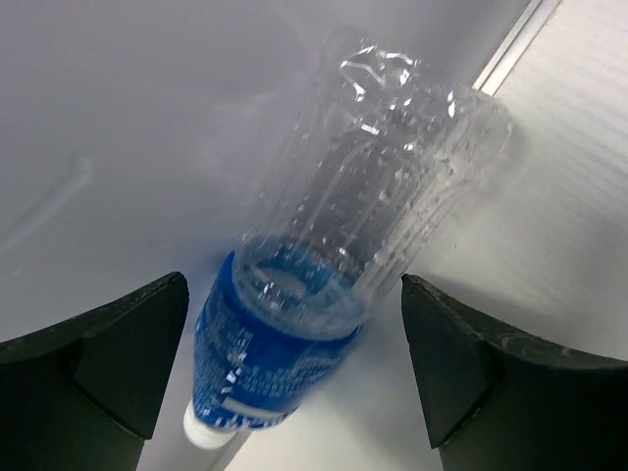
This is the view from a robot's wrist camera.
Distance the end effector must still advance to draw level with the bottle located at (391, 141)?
42 mm.
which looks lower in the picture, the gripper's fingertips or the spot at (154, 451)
The spot at (154, 451).
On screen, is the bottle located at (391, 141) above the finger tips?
Yes.
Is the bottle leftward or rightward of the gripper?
Right.
